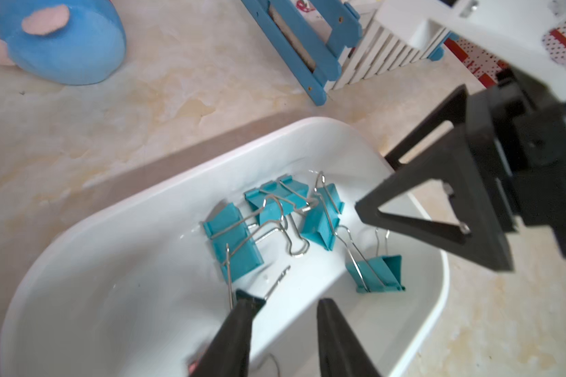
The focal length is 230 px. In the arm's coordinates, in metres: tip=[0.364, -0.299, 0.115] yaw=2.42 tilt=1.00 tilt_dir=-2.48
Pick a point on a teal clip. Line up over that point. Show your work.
Teal clip: pixel (234, 236)
Where the gripper would land: (248, 316)
Offset right in the image ≈ -0.016 m
Offset up in the image ≈ 0.053 m
Image right, in the arm's axes = (cos(yaw), sin(yaw)) = (cos(2.42), sin(2.42)) = (-0.751, 0.661)
Image up, in the arm's axes = (-sin(yaw), cos(yaw)) = (-0.661, -0.751)
Move = offset right × image right + offset up × image up = -0.016 × (-0.751, 0.661) + 0.053 × (-0.661, -0.751) = (-0.023, -0.050) m
Goal = tip + move = (0.364, -0.299) + (-0.023, -0.050) = (0.341, -0.349) m
Length of the move = √((-0.023)² + (-0.050)²) = 0.055 m
Lined up before moving (within 0.02 m)? 0.055 ≥ 0.02, so no
